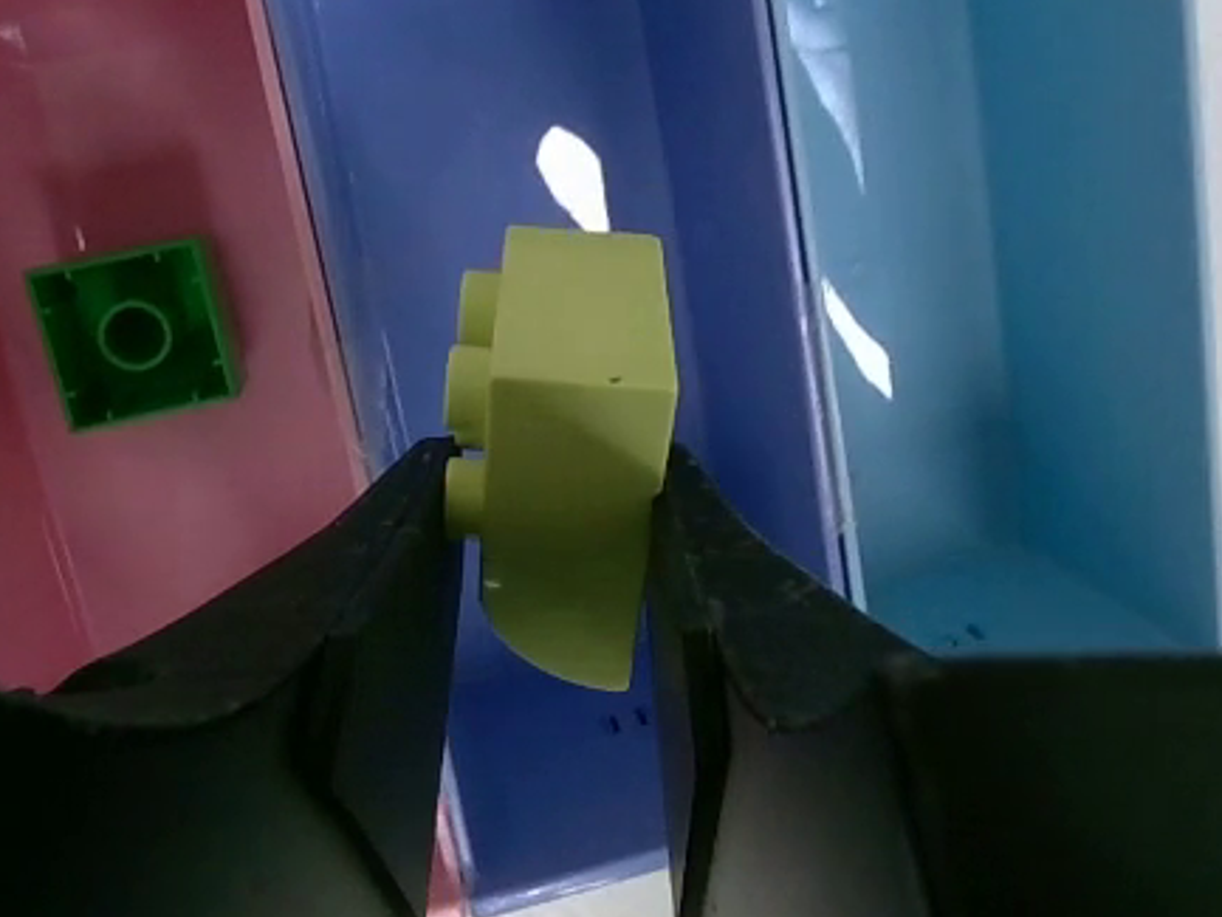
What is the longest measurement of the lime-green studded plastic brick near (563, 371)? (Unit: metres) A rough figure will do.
The estimated length of the lime-green studded plastic brick near (563, 371) is 0.05 m.
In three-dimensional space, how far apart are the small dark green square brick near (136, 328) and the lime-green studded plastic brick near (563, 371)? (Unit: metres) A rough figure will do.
A straight line from the small dark green square brick near (136, 328) to the lime-green studded plastic brick near (563, 371) would be 0.13 m long.
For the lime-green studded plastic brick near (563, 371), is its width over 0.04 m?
No
